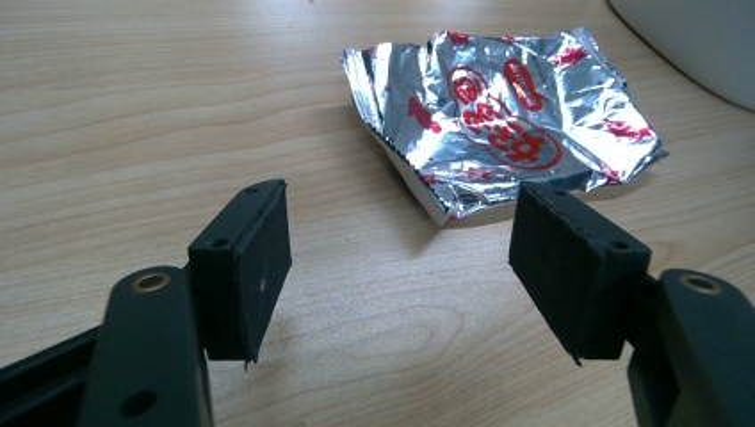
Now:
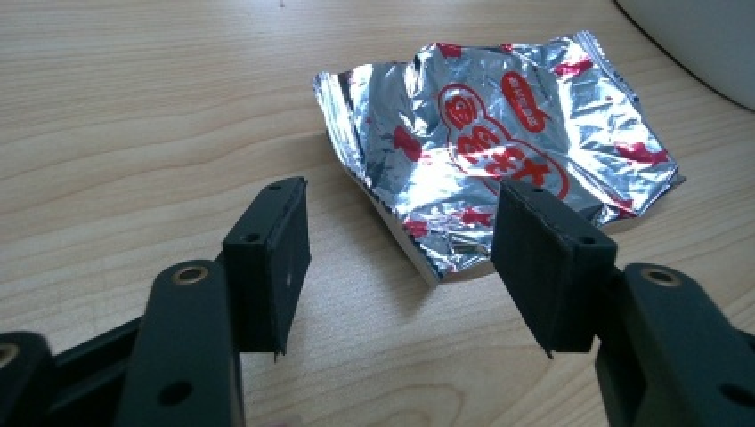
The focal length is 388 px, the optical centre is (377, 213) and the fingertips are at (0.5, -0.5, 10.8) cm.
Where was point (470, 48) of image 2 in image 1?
[477, 38]
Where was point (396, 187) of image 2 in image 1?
[409, 147]
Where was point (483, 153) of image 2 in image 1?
[486, 126]
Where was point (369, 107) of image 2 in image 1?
[388, 79]
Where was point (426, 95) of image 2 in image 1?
[437, 73]
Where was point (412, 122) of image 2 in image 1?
[424, 96]
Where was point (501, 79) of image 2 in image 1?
[503, 65]
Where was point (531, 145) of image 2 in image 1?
[529, 121]
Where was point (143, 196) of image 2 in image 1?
[193, 145]
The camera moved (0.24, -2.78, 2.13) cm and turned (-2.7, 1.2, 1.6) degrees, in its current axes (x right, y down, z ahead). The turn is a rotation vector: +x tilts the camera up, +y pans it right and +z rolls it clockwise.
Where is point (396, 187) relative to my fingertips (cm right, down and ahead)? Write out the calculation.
In image 1: (409, 147)
Lens distortion: small
With the camera's turn undone = (409, 147) rotated by (2.7, -1.2, -1.6) degrees = (399, 127)
Disparity in y = 127 - 187 = -60 px
Pixels from centre = 127 - 213 = -86 px
Depth = (focal length * move down - pixels from centre * move ahead) / disparity = (388 * (-2.78) - (-86) * 2.13) / (-60) = (-1078.64 - (-183.18)) / (-60) = -895.46 / (-60) = 14.9 cm
Right of the camera = (x - centre x) * depth / focal length = (396 - 377) * 14.9 / 388 = 0.7 cm
Down from the camera = (y - centre y) * depth / focal length = (187 - 213) * 14.9 / 388 = -1.0 cm
From the fingertips = (right, down, depth) - fingertips = (0.7, -1.0, 14.9) - (0.5, -0.5, 10.8) = (0.2, -0.5, 4.1) cm
Is that point where the fingertips would close? no
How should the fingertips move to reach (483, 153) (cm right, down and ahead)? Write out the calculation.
In image 1: (486, 126)
Lens distortion: small
With the camera's turn undone = (486, 126) rotated by (2.7, -1.2, -1.6) degrees = (476, 104)
Disparity in y = 104 - 153 = -49 px
Pixels from centre = 104 - 213 = -109 px
Depth = (focal length * move down - pixels from centre * move ahead) / disparity = (388 * (-2.78) - (-109) * 2.13) / (-49) = (-1078.64 - (-232.17)) / (-49) = -846.47 / (-49) = 17.3 cm
Right of the camera = (x - centre x) * depth / focal length = (483 - 377) * 17.3 / 388 = 4.7 cm
Down from the camera = (y - centre y) * depth / focal length = (153 - 213) * 17.3 / 388 = -2.7 cm
From the fingertips = (right, down, depth) - fingertips = (4.7, -2.7, 17.3) - (0.5, -0.5, 10.8) = (4.2, -2.2, 6.5) cm
Is that point where the fingertips would close? no
